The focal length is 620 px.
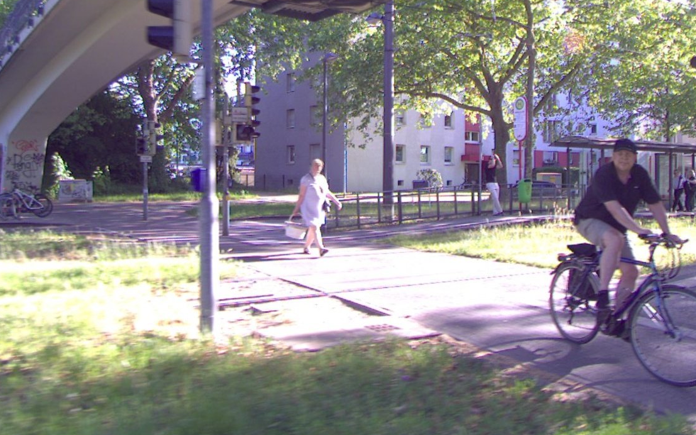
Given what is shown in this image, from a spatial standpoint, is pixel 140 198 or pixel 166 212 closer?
pixel 166 212

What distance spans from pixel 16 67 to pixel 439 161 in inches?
1310

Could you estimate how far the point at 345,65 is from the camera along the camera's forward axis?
25332mm

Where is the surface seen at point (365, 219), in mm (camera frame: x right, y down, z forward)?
(507, 31, 17853)

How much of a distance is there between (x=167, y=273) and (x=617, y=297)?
17.6 ft

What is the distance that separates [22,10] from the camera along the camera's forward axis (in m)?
16.6

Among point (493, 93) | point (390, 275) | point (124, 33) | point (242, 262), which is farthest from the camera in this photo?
point (493, 93)

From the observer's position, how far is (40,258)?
9.27 m

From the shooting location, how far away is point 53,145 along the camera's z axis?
123 feet

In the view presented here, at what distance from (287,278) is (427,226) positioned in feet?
25.1

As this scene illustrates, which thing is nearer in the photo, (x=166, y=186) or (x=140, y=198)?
(x=140, y=198)

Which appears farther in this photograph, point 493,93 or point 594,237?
point 493,93

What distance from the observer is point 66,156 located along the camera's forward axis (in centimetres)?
3645

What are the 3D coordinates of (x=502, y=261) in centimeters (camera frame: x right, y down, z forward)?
(243, 67, 993)

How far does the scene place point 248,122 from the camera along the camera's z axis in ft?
47.7

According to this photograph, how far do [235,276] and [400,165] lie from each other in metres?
38.3

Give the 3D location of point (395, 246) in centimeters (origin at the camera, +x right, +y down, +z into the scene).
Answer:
(90, 52, 1177)

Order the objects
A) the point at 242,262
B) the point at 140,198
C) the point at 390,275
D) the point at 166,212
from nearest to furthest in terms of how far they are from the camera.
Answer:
the point at 390,275, the point at 242,262, the point at 166,212, the point at 140,198

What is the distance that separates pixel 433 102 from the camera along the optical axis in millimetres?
47907

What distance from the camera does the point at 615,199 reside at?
17.2 ft

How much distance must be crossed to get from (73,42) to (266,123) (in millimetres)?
33766

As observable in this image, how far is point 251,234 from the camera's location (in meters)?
13.9

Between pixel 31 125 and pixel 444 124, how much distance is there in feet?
103
